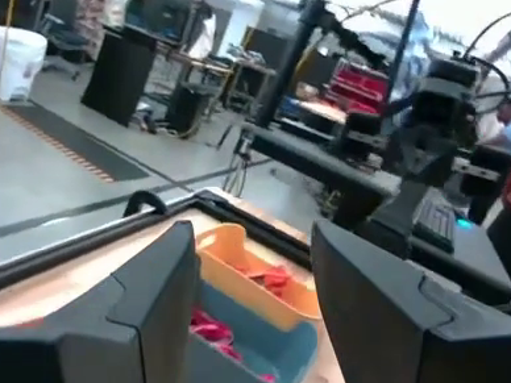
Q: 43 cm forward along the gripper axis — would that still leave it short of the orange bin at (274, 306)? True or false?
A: False
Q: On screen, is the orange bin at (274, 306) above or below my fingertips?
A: Below
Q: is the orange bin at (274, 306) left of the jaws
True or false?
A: False
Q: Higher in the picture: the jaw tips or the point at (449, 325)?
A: The jaw tips
